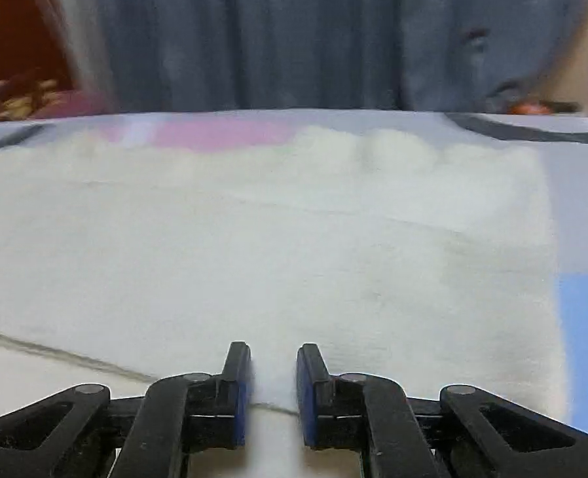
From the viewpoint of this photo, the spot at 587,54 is 97.7 centimetres away.
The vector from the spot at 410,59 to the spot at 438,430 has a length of 106.2 centimetres.
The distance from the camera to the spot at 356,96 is 117.4 centimetres.
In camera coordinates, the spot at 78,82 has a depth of 121.5 centimetres.
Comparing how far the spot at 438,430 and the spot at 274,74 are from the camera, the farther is the spot at 274,74.
